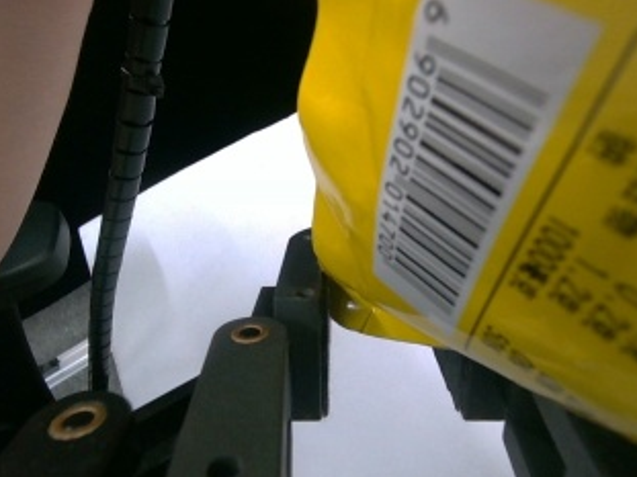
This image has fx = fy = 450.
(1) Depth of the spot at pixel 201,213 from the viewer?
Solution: ~0.377 meters
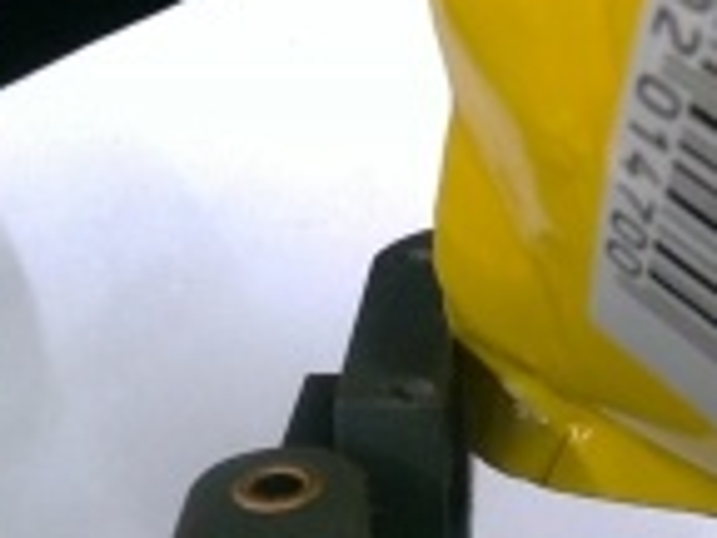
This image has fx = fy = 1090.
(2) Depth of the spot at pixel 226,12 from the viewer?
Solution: ~0.419 meters
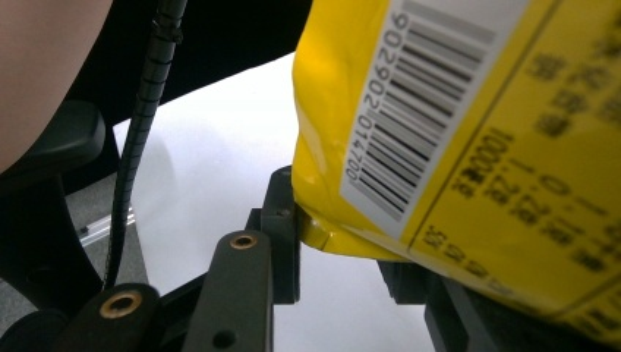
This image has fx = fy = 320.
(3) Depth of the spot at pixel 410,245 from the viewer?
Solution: ~0.063 meters
